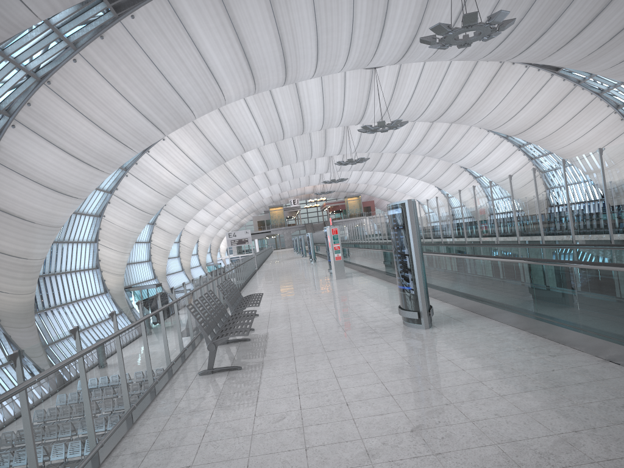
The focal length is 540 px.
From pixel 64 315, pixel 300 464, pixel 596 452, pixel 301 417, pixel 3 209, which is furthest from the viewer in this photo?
pixel 64 315

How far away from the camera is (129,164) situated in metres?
43.3

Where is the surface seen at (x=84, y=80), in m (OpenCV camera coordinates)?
(-10.68, -7.22, 25.36)

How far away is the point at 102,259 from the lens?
46.7 metres

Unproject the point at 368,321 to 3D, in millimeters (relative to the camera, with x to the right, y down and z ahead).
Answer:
(958, 1471, 9090)

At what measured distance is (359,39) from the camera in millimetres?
29968

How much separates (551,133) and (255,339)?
160ft

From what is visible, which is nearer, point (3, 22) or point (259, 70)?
point (3, 22)

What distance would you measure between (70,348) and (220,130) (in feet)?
139

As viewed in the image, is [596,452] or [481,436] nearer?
[596,452]

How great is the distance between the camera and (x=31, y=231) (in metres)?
29.5

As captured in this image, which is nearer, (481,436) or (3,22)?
(481,436)

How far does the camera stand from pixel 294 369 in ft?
21.0

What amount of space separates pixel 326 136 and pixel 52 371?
61.6m

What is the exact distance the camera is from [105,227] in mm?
45659

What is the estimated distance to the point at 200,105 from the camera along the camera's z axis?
31483 mm

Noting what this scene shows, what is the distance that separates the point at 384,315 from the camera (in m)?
9.51

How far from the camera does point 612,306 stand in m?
5.06

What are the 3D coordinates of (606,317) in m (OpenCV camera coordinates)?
(2.83, 0.80, 5.18)

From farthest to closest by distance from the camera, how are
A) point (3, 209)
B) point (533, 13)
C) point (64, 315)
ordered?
point (64, 315) → point (533, 13) → point (3, 209)

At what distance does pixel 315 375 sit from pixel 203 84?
84.9 feet

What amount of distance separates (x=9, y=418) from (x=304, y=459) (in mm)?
1883

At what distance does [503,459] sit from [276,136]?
47.9m
